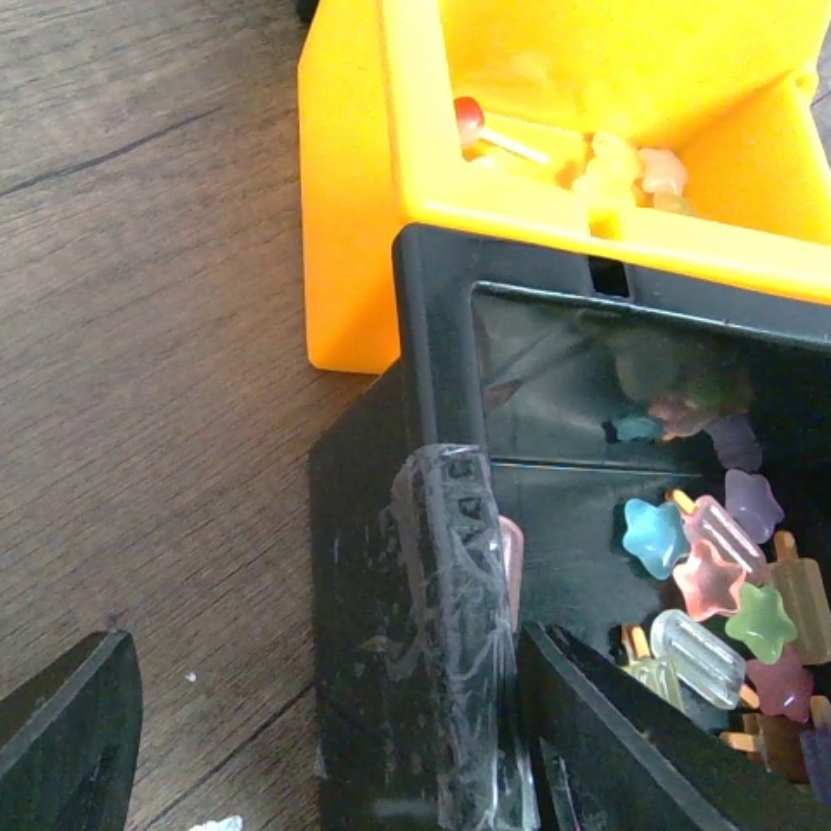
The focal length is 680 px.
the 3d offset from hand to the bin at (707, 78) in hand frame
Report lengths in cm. 11.7 centimetres right, 8.0 centimetres up, 15.9 centimetres forward
